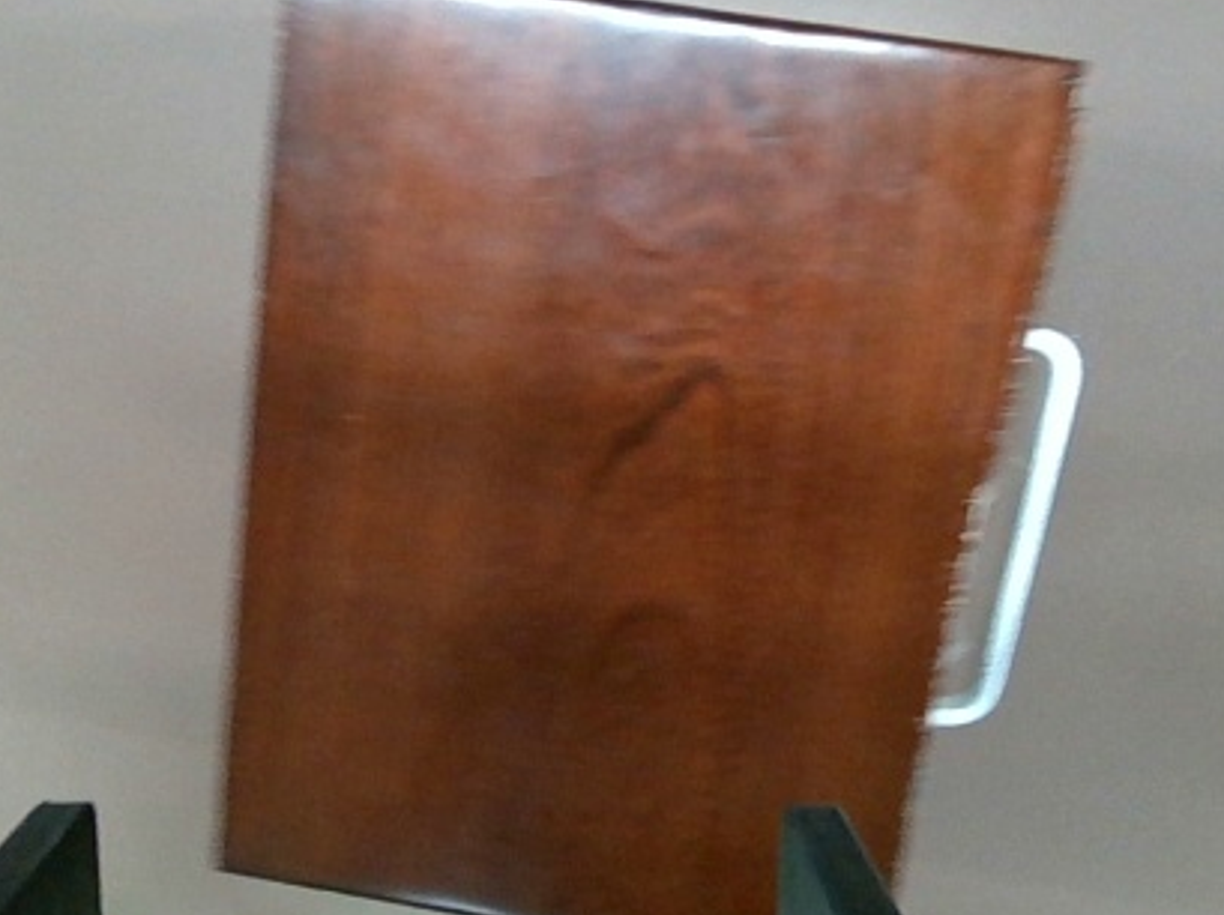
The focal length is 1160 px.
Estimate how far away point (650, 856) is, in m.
0.436
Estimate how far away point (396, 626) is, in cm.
42.4
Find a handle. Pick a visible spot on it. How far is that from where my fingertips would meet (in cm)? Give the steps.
Where the fingertips would meet: at (442, 833), depth ≈ 16.4 cm
Handle: at (1060, 366), depth ≈ 58.6 cm
Forward = object depth - fingertip depth = 58.6 - 16.4 = 42.2 cm
Right of the fingertips ≈ 28.7 cm
Down from the fingertips ≈ -7.7 cm
Total distance = sqrt(forward^2 + right^2 + down^2) = sqrt(42.2^2 + 28.7^2 + (-7.7)^2) = 51.6 cm
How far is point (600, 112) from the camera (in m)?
0.377
